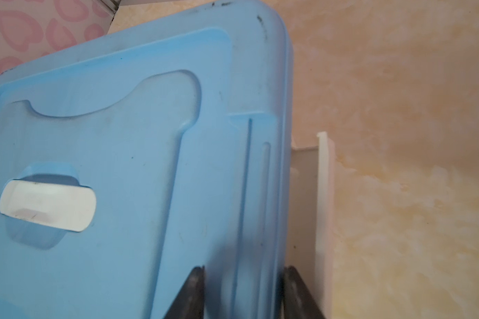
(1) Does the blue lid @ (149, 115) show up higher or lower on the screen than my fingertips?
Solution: Higher.
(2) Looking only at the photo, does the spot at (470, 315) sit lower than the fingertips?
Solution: Yes.
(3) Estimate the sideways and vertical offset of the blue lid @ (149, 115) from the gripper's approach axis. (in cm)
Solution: Left by 5.3 cm / up by 4.2 cm.
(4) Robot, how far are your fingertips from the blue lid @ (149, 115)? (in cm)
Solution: Approximately 9.7 cm.
